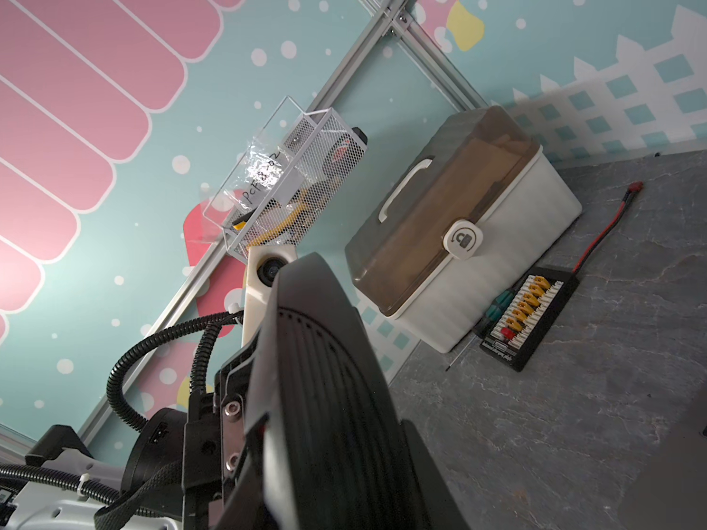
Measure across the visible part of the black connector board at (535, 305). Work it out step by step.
Real size ~ 14.3 cm
Edge pixels: (499, 359), (559, 270)
Size in the image = sqrt((559 - 499)**2 + (359 - 270)**2) = 107 px
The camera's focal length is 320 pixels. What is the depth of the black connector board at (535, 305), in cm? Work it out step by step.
Depth = focal length * real size / size in the image = 320 * 14.3 / 107 = 42.8 cm
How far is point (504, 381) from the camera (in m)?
0.437
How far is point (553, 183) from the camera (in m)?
0.462
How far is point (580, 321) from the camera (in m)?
0.399
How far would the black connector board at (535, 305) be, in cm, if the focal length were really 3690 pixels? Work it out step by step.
Depth = focal length * real size / size in the image = 3690 * 14.3 / 107 = 493.1 cm
